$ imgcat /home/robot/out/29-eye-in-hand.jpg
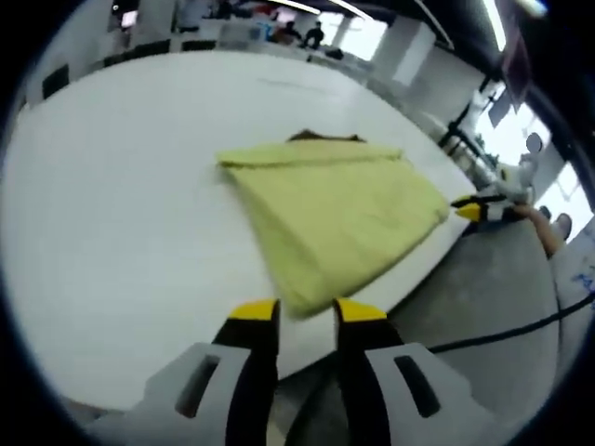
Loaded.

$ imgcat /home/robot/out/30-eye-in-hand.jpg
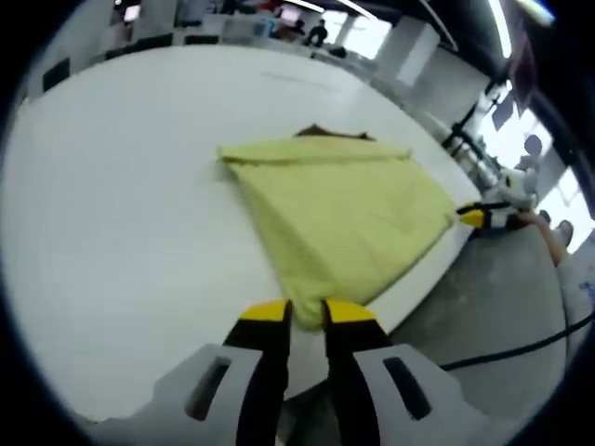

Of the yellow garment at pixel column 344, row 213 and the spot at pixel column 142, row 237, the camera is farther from the yellow garment at pixel column 344, row 213.
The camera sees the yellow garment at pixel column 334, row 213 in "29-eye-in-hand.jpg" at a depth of 0.199 m.
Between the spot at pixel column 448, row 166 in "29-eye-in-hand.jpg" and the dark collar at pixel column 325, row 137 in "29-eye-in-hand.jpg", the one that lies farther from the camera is the spot at pixel column 448, row 166 in "29-eye-in-hand.jpg".
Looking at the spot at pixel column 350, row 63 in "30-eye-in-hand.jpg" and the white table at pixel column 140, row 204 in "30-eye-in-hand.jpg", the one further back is the spot at pixel column 350, row 63 in "30-eye-in-hand.jpg".
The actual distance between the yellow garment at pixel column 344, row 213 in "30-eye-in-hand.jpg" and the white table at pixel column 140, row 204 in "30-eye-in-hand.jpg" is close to 0.187 m.
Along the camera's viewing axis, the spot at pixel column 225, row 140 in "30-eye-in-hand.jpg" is 0.207 m out.
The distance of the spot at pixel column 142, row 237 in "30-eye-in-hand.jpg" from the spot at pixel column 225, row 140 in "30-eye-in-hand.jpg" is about 0.146 m.
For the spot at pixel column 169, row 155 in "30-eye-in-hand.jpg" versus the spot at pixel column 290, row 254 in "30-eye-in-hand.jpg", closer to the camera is the spot at pixel column 290, row 254 in "30-eye-in-hand.jpg".
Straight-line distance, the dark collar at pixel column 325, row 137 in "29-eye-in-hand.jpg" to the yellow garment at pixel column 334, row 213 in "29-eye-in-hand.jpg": 0.151 m.
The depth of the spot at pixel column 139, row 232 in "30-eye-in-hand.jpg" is 0.113 m.
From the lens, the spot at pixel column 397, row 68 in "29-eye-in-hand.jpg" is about 2.912 m away.
